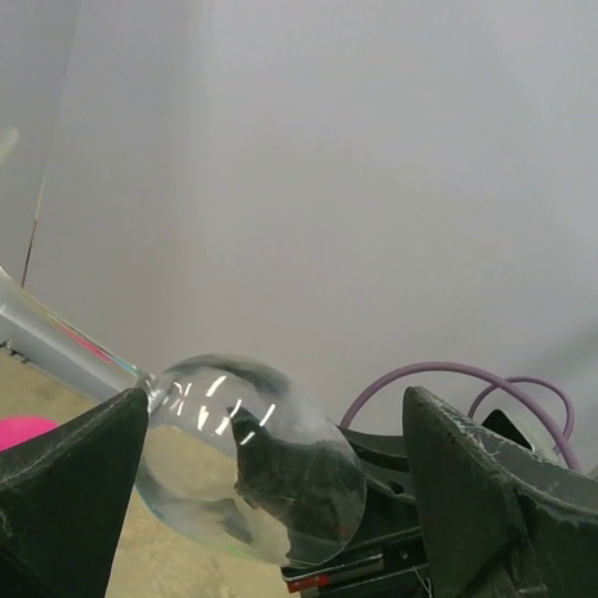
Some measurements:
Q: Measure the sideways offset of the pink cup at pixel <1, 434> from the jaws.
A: 24.0 centimeters left to line up with the pink cup at pixel <1, 434>.
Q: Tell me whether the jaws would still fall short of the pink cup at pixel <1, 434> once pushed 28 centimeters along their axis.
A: no
